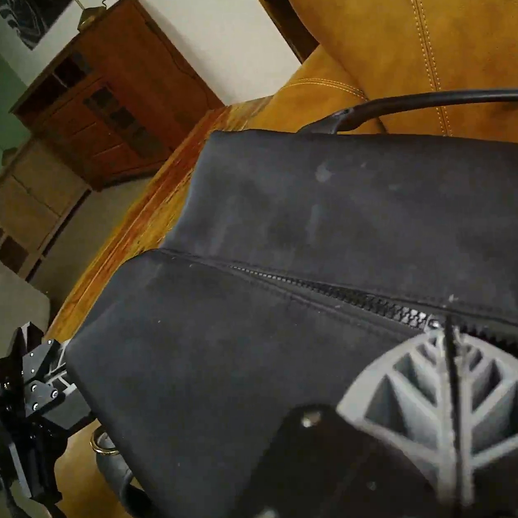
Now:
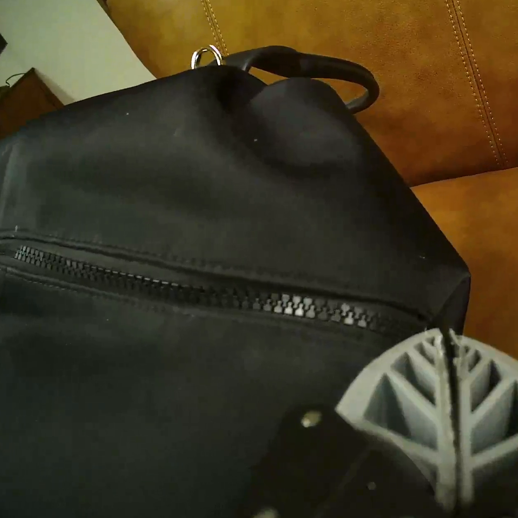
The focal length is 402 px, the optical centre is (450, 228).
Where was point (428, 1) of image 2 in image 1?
out of view
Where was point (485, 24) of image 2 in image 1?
out of view
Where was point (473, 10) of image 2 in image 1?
out of view
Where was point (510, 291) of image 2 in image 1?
out of view
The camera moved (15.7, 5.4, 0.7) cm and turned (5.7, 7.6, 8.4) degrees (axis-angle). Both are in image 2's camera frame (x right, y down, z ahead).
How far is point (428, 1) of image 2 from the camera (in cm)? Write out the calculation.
Match in image 1: out of view, so can't triangulate
Depth by eye ≈ 39.4 cm
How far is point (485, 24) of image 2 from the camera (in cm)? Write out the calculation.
Match in image 1: out of view, so can't triangulate
Depth by eye ≈ 39.9 cm
